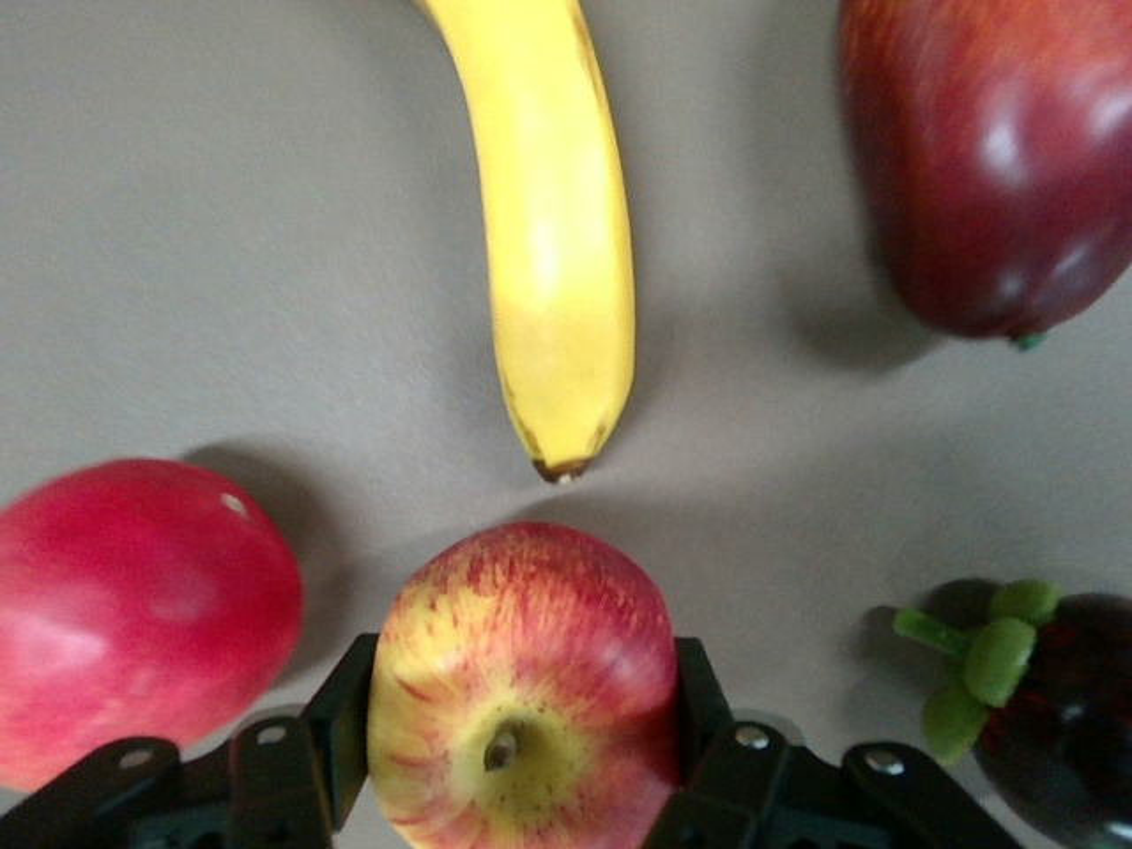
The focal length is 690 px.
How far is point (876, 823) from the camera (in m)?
0.097
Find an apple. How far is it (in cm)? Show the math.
Pixel: (520, 729)
Edges: (372, 685), (674, 685)
Apparent span = 674 - 372 = 302 px
True span ≈ 5.9 cm
Distance from the camera = focal length × true span / apparent span = 690 × 5.9 / 302 = 13.5 cm
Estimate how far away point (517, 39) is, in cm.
15.3
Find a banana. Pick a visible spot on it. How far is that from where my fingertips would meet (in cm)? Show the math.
Where the fingertips would meet: pixel (528, 691), depth ≈ 16.4 cm
Banana: pixel (552, 186), depth ≈ 15.6 cm
Ahead = object depth - fingertip depth = 15.6 - 16.4 = -0.8 cm
Right of the fingertips ≈ 0.6 cm
Down from the fingertips ≈ -11.8 cm
Distance = √(ahead² + right² + down²) = √((-0.8)² + 0.6² + (-11.8)²) = 11.8 cm
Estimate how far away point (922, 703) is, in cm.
20.1
